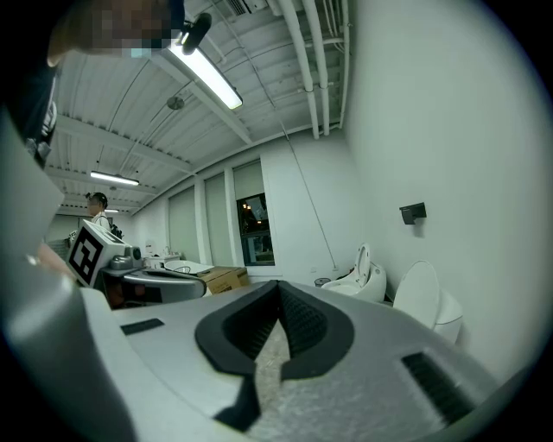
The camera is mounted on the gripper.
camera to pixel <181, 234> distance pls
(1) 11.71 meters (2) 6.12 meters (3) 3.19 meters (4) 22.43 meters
(3)
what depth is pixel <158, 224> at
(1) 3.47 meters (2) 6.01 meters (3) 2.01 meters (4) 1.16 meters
(1)
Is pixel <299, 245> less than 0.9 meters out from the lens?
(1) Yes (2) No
(2)
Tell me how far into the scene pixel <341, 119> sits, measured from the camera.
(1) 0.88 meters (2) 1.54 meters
(2)
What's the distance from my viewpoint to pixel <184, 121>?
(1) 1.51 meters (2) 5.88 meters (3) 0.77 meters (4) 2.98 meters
(1)
